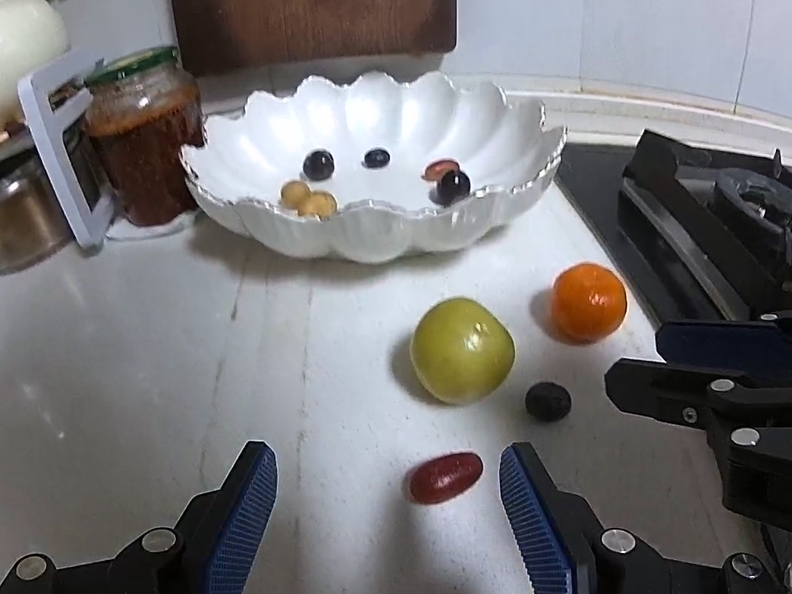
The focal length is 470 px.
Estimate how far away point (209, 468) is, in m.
0.204
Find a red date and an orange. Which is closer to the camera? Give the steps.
Red date: at (441, 478), depth ≈ 18.2 cm
Orange: at (589, 306), depth ≈ 22.9 cm
Depths: 18.2 < 22.9
Closer to the camera: red date
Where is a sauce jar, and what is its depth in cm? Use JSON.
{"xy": [142, 114], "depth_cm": 29.1}
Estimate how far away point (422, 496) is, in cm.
18.1
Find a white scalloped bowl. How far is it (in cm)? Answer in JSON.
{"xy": [424, 121], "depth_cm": 41.8}
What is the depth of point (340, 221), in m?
0.230
